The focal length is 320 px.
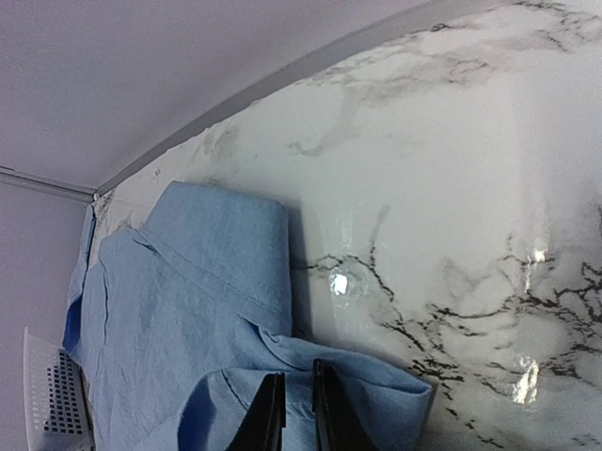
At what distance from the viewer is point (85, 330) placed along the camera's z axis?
0.424 meters

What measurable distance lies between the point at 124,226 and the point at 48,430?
343mm

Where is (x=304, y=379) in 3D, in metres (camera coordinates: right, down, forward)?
(0.004, 0.050, 0.096)

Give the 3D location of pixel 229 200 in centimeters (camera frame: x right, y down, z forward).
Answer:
(-2.7, -1.0, 13.7)

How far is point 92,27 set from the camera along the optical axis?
134 mm

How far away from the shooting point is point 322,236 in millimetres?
112

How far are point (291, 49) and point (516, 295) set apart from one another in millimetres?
150

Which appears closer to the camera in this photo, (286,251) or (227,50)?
(286,251)

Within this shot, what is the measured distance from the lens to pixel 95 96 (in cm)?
21.5

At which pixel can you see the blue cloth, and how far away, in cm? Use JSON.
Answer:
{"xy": [296, 371], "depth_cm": 9.9}

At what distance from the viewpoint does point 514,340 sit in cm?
6.1

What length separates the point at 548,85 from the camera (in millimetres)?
62

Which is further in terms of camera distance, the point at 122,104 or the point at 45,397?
the point at 45,397

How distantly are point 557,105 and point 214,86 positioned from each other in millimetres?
195

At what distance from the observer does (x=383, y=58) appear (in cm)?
10.6

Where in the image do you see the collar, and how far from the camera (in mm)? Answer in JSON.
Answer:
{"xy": [226, 244], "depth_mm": 132}

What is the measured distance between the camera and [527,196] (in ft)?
0.213

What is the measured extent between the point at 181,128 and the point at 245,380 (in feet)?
0.759

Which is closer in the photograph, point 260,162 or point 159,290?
point 260,162
